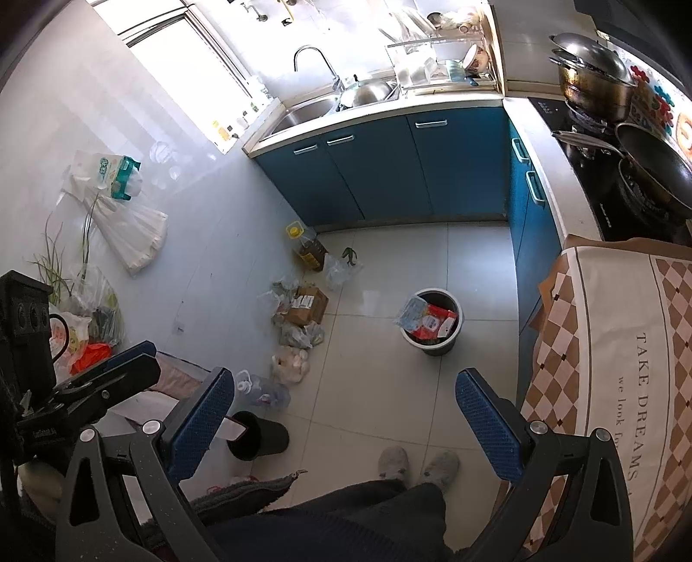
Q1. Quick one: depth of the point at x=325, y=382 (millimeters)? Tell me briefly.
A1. Looking through the camera, the point at x=325, y=382 is about 1257mm away.

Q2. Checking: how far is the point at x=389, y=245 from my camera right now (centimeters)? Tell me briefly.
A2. In camera coordinates, the point at x=389, y=245 has a depth of 149.8cm.

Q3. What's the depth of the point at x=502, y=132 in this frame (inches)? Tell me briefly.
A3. The estimated depth of the point at x=502, y=132 from the camera is 30.7in.

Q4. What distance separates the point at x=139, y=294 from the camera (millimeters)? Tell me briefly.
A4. The depth of the point at x=139, y=294 is 749mm.

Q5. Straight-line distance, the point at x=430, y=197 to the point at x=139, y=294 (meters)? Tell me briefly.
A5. The real-world distance between the point at x=430, y=197 and the point at x=139, y=294 is approximately 1.338m.

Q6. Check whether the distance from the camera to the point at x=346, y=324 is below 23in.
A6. nope

